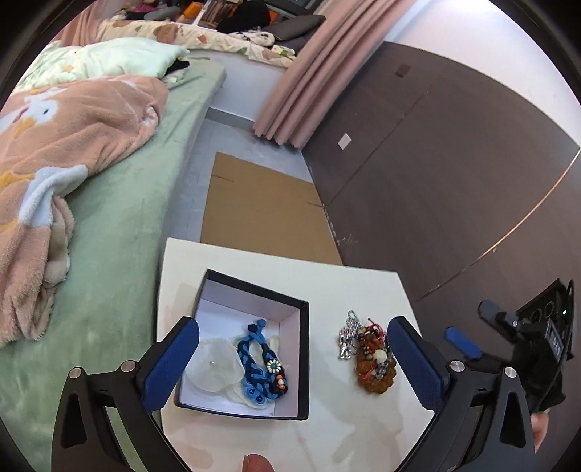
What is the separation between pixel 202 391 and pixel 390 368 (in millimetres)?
255

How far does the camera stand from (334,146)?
1.305 meters

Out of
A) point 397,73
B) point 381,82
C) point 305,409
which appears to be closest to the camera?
point 305,409

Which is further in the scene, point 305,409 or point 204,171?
point 204,171

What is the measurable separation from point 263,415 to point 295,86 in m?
1.538

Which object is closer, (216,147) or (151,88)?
(151,88)

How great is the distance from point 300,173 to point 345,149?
36.8 cm

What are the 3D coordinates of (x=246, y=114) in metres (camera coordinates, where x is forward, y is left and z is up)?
(1.378, 0.337, 1.000)

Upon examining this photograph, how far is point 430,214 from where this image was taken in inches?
28.26

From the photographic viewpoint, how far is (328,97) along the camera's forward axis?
122.6cm

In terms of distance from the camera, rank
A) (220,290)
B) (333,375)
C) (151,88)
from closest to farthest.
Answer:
1. (220,290)
2. (333,375)
3. (151,88)

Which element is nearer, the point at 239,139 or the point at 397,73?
the point at 397,73

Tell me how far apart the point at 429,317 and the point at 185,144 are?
875mm

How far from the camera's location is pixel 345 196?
1161 mm

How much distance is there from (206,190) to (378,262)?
82.2 cm

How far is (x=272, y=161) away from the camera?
1364mm

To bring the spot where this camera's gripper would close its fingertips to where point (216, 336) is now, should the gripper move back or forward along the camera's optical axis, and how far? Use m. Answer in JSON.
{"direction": "forward", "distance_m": 0.071}

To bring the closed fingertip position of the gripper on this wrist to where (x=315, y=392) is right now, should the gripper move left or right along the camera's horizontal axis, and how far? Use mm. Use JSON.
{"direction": "right", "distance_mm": 26}

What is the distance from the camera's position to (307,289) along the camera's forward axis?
0.304 m

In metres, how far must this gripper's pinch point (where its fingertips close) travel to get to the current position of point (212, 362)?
0.112

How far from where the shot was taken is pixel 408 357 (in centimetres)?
7.7

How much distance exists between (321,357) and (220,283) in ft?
0.506

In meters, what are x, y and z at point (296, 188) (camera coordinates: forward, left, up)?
(1.302, -0.022, 0.386)

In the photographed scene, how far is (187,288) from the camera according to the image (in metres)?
0.216

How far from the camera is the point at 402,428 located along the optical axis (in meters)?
0.230

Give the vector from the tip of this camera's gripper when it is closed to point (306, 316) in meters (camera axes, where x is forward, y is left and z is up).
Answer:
(0.077, -0.013, -0.026)

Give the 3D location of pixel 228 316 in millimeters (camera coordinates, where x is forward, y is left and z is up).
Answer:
(220, 66, -66)
